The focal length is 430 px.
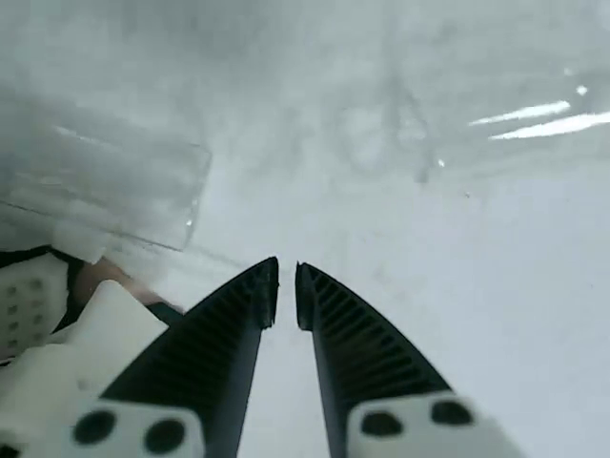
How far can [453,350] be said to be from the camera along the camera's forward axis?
0.772 feet

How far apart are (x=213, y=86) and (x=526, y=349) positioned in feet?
0.702

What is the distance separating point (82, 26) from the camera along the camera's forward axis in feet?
0.531

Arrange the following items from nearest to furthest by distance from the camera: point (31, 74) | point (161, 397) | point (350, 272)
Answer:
point (161, 397) → point (31, 74) → point (350, 272)

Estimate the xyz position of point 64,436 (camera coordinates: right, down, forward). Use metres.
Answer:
(-0.041, 0.034, 0.070)

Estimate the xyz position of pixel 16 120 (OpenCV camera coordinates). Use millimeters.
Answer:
(-117, -43, 170)

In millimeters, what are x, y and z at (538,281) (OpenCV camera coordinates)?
(119, 28, 229)

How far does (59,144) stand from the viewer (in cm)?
17.5

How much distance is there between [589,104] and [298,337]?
180mm

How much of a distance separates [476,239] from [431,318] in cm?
4.8

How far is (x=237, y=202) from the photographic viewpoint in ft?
0.630

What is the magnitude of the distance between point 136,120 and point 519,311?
8.33 inches

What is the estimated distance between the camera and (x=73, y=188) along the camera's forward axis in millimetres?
182

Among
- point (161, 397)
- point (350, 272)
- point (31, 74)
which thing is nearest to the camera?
point (161, 397)

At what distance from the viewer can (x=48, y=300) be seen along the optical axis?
0.189 meters

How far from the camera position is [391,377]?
8.9cm

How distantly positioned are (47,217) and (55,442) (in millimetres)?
142

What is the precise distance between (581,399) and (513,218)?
13.3 cm

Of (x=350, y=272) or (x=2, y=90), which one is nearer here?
(x=2, y=90)

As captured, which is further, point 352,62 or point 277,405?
point 277,405

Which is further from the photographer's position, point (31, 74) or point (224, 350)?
point (31, 74)

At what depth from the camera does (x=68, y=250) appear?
18.9 cm

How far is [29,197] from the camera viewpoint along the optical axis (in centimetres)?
18.1
